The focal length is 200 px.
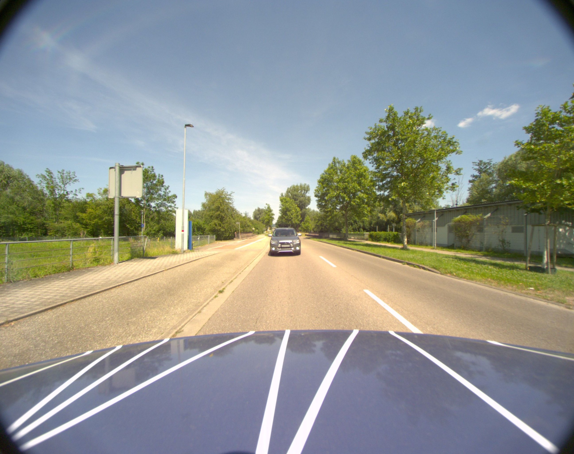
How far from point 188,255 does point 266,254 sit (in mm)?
4780

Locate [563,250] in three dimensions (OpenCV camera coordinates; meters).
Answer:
(20.12, 1.54, 14.71)

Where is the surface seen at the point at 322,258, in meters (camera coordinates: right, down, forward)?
(1.94, 1.65, 11.53)

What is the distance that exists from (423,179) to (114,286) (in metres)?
21.0

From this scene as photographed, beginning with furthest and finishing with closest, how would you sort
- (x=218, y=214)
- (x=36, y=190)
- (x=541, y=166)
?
(x=36, y=190) > (x=218, y=214) > (x=541, y=166)

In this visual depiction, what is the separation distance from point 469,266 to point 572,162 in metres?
5.00

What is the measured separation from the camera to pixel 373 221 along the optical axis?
53.6 meters

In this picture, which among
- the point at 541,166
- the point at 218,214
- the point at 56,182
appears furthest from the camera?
the point at 56,182

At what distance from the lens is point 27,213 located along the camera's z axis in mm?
38103

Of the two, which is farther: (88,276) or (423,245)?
(423,245)

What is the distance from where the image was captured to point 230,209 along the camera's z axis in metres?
36.2

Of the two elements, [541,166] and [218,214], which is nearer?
[541,166]

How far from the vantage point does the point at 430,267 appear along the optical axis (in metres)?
8.99

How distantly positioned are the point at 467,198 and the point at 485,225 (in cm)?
2459

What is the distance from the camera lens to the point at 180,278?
22.2ft

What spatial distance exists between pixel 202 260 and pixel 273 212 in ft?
204

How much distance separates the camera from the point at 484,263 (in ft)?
38.7

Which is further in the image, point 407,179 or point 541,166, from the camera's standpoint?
point 407,179

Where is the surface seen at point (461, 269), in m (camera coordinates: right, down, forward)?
(7.61, 1.78, 8.83)

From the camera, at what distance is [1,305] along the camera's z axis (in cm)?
402

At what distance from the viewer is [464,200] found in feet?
139

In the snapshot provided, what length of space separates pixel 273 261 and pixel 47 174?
180 feet

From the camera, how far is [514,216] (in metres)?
16.2
